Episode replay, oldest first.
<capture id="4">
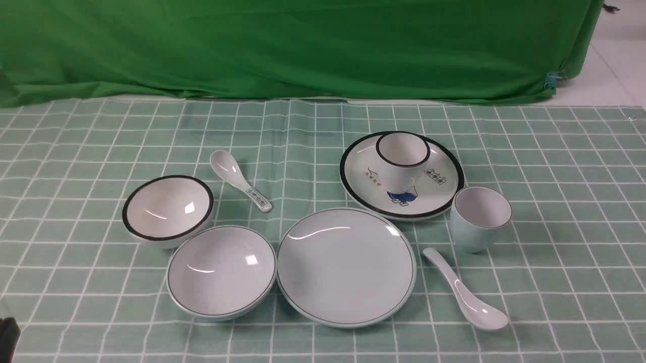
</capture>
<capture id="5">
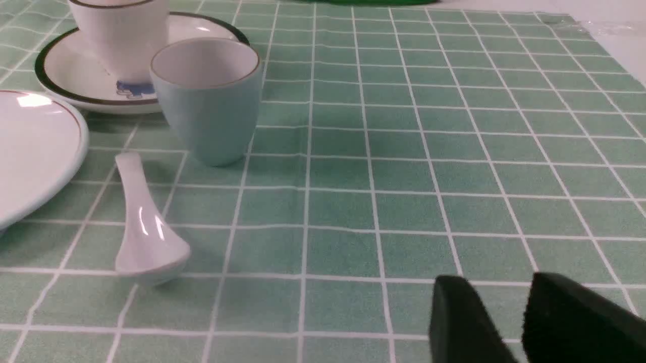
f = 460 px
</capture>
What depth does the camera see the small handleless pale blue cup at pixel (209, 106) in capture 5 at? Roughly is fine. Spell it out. twelve inches
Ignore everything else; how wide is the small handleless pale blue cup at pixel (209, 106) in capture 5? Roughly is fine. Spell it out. three inches
